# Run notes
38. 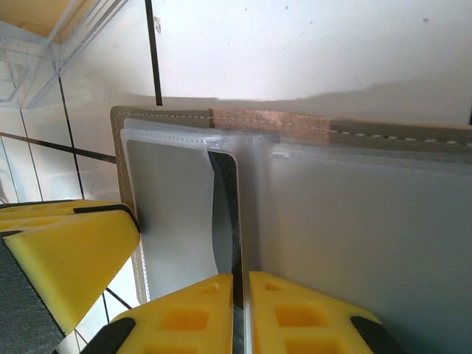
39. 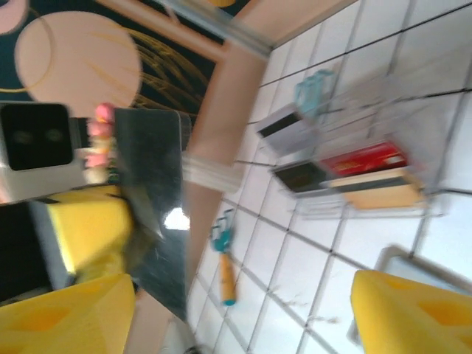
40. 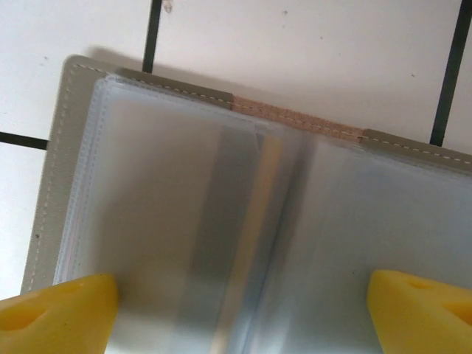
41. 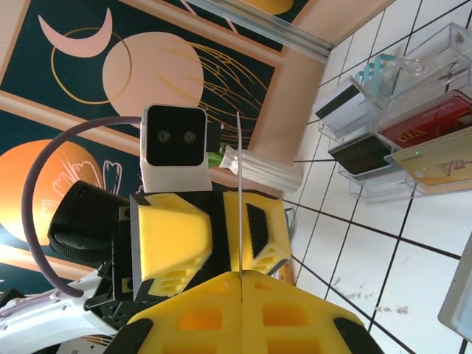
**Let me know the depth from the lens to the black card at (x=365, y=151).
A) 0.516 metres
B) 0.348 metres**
B) 0.348 metres

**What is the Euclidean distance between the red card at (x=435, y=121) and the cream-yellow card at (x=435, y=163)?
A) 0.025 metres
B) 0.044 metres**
B) 0.044 metres

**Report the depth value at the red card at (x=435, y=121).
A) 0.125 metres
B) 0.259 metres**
B) 0.259 metres

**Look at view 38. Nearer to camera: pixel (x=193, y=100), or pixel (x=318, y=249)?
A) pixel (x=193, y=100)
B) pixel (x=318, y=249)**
B) pixel (x=318, y=249)

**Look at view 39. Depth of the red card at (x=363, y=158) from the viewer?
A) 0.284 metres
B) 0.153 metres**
A) 0.284 metres

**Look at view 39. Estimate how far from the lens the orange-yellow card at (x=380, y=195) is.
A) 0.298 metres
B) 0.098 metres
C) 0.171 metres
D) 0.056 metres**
A) 0.298 metres

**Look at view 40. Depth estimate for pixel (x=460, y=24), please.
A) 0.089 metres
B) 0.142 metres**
A) 0.089 metres

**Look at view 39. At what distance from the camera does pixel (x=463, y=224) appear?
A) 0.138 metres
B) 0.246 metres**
B) 0.246 metres

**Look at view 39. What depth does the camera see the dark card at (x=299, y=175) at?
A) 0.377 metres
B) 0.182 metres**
A) 0.377 metres

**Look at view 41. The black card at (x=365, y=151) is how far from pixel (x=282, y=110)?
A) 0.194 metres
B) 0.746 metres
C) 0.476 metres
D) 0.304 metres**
C) 0.476 metres

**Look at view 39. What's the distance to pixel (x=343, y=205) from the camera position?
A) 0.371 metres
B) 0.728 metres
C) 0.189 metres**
A) 0.371 metres

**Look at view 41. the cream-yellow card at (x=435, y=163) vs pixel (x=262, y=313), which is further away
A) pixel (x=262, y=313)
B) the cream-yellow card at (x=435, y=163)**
B) the cream-yellow card at (x=435, y=163)

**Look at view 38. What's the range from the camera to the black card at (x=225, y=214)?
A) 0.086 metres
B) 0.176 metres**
A) 0.086 metres

